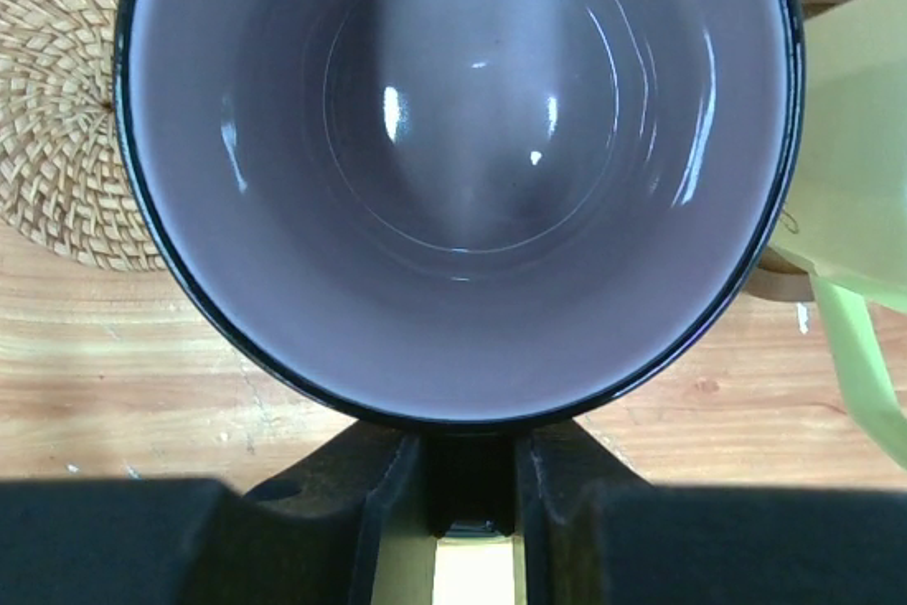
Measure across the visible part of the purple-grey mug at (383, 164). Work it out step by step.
Actual size: about 9.1 cm
Edge pixels: (127, 164), (792, 164)
Size in the image = 792 - 127 = 665 px
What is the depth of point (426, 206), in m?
0.131
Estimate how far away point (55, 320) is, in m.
0.220
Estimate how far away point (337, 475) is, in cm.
7.9
